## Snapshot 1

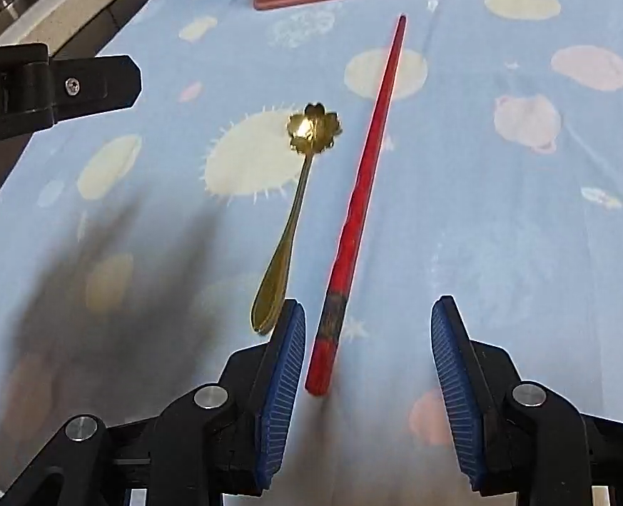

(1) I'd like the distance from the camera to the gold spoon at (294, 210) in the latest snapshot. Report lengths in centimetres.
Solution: 20.1
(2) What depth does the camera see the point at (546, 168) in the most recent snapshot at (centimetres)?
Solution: 17.4
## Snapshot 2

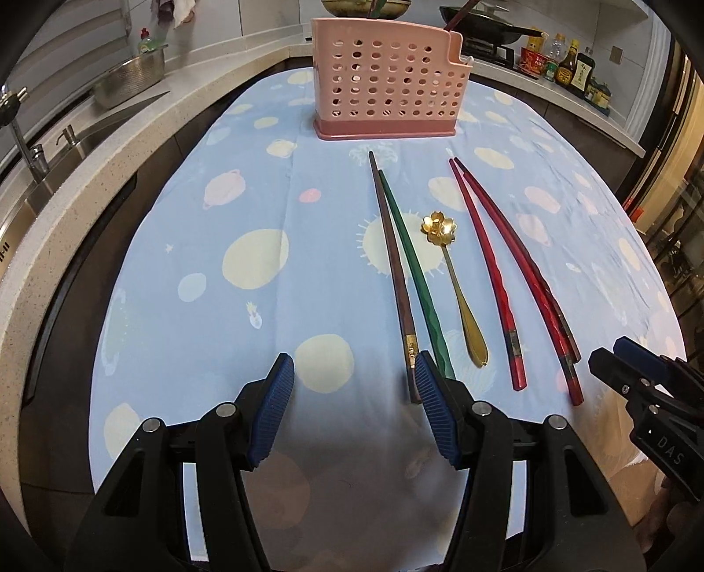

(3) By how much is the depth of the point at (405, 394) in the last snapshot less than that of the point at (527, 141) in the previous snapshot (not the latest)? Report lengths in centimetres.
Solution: 4.7
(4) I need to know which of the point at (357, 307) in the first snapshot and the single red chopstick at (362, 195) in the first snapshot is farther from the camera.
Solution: single red chopstick at (362, 195) in the first snapshot
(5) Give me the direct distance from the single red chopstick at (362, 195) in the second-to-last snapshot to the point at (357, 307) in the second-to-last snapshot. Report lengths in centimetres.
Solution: 5.3
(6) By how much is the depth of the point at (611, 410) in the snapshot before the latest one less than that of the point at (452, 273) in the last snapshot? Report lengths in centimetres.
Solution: 6.4
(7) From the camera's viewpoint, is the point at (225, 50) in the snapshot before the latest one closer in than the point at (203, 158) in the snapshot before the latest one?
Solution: no
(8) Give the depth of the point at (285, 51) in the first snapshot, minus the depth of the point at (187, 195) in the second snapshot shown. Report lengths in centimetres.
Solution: 4.9
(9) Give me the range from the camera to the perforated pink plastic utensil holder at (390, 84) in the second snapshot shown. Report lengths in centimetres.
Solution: 22.6
